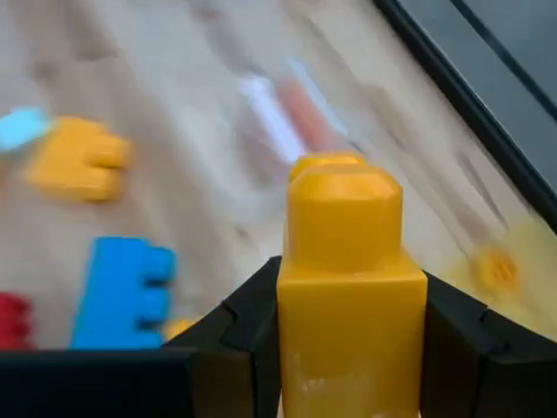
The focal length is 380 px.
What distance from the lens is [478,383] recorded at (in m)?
0.059

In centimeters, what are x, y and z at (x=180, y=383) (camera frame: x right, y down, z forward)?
(-0.9, 1.7, 3.6)

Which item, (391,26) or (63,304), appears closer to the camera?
(63,304)

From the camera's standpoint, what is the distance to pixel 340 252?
79mm

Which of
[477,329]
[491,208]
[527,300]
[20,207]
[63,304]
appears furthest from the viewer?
[491,208]

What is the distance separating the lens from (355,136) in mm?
406

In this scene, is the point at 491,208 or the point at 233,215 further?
the point at 491,208

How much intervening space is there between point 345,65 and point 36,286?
1.242 feet

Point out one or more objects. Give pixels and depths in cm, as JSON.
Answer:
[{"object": "yellow brick", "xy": [341, 256], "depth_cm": 7.9}]

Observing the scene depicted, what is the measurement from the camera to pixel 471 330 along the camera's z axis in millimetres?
63

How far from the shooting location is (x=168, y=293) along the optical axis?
12.51 inches

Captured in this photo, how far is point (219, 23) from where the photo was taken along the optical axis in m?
0.438

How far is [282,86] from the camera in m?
0.355

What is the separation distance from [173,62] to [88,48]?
0.274ft

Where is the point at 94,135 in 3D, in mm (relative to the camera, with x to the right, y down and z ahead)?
(-155, -63, 332)

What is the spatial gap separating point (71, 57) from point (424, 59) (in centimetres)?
39.4

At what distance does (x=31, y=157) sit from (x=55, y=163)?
0.048 meters

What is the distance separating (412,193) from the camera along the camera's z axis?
1.276 ft
